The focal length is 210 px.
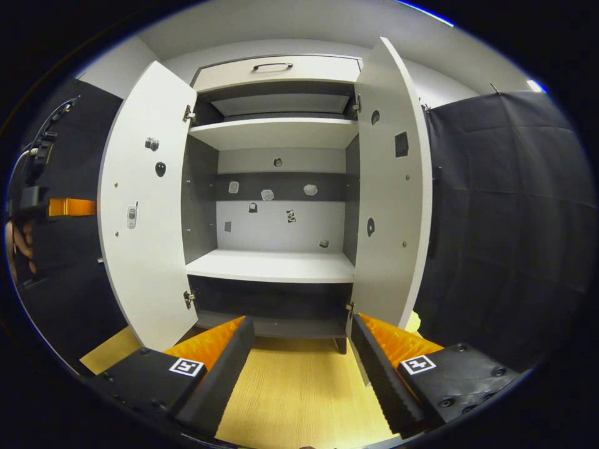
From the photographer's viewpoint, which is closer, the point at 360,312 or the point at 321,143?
the point at 360,312

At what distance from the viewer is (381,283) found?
297mm

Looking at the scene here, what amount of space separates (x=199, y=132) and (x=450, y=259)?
122.5cm

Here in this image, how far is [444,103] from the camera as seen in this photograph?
2.726 feet

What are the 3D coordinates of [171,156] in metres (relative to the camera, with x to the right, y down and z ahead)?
(-0.310, -0.190, 0.386)

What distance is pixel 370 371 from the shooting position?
0.08 meters

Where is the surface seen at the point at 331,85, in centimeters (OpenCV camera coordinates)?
(9.3, -47.1, 45.2)

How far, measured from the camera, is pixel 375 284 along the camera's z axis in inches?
12.76

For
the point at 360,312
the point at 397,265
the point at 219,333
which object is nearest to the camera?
the point at 219,333

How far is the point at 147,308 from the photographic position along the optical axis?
0.29 metres

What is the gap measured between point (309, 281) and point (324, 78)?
63.2 centimetres

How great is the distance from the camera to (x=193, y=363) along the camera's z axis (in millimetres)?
63

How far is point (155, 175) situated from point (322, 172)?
530 mm

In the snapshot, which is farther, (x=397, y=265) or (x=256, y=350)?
(x=256, y=350)

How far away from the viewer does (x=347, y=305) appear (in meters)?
0.47

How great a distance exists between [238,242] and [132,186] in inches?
18.52

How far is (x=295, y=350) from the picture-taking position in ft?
1.66

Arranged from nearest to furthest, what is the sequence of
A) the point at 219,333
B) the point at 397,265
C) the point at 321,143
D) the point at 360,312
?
the point at 219,333
the point at 397,265
the point at 360,312
the point at 321,143

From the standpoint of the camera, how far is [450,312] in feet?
2.39

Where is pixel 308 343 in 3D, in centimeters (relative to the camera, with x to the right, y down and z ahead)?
(2.8, 43.7, 53.9)

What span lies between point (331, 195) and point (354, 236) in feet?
0.69

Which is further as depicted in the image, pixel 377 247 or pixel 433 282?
pixel 433 282

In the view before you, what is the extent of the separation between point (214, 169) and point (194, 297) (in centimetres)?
50.4
